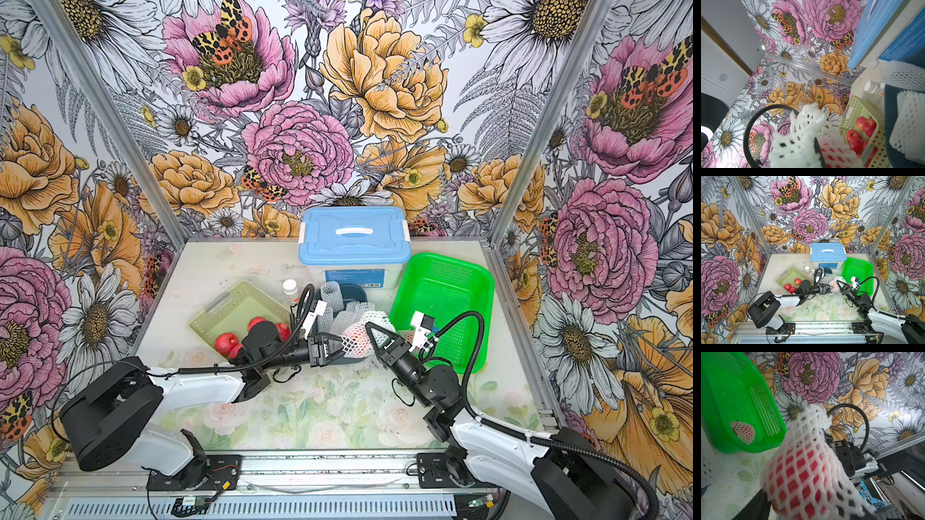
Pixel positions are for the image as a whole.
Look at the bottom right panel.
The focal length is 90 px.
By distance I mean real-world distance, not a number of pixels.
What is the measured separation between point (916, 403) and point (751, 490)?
3.016 feet

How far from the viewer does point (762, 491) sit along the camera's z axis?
7.4 centimetres

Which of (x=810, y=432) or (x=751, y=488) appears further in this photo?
(x=751, y=488)

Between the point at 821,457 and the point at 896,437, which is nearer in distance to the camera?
the point at 821,457

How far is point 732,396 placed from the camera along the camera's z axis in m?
0.318

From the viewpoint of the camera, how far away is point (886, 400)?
1.977 ft

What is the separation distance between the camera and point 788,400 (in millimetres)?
591

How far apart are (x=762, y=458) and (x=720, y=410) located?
212mm

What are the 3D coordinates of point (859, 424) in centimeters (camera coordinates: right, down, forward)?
(30.8, -7.2, 65.3)

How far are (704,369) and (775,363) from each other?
451 mm

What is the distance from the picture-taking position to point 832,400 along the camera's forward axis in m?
0.598

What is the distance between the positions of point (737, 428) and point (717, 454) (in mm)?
76

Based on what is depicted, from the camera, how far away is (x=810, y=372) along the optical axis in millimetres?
543

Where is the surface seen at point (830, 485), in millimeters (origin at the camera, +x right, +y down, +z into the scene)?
(12, 32, 68)

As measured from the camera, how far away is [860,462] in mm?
244

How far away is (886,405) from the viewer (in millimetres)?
612

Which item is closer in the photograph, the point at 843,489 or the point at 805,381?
the point at 843,489
